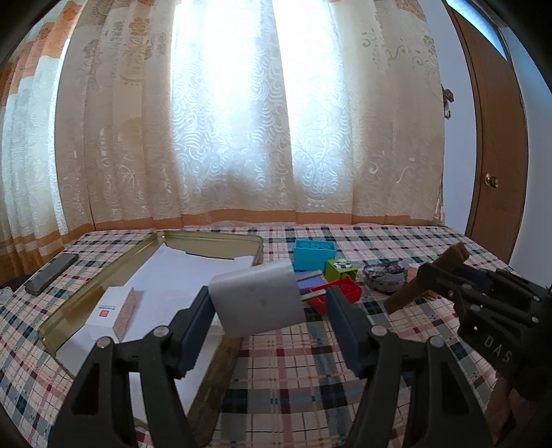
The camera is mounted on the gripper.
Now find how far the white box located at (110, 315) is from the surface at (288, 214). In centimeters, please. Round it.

43 centimetres

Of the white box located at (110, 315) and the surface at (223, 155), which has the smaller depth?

The white box located at (110, 315)

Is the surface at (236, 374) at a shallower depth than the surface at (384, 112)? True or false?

True

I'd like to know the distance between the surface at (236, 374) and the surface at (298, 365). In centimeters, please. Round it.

6 centimetres

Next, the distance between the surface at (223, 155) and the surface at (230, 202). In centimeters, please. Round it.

12 centimetres

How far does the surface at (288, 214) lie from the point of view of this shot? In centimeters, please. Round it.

51 centimetres

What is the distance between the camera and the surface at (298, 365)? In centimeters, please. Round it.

17 centimetres

